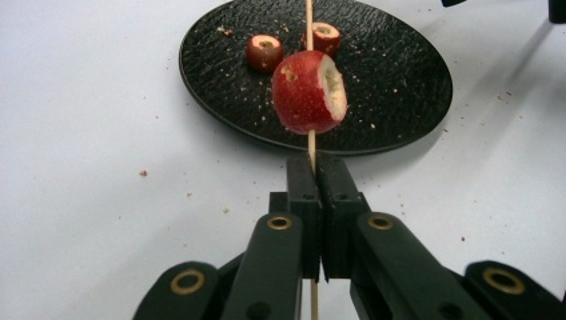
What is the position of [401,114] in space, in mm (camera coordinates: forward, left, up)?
(201, -82, 32)

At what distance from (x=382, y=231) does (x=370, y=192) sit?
117mm

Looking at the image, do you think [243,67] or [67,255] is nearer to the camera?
[67,255]

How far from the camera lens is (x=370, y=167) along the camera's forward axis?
190 mm

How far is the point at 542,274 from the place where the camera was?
6.07 inches

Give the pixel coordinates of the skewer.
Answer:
[310, 142]

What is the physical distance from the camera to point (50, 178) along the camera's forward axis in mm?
167

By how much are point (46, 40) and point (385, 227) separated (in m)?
0.313

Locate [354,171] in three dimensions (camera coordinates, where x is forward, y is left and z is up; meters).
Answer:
(0.187, -0.046, -0.007)

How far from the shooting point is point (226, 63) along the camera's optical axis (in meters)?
0.224

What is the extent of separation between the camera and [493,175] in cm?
19.4

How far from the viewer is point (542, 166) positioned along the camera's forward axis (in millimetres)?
203

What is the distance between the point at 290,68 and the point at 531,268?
0.565 ft

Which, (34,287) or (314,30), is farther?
(314,30)

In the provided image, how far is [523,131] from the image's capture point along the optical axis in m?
0.223

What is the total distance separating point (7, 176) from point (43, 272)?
6.9 centimetres

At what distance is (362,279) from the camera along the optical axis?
0.069m

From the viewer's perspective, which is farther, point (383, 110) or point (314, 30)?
point (314, 30)
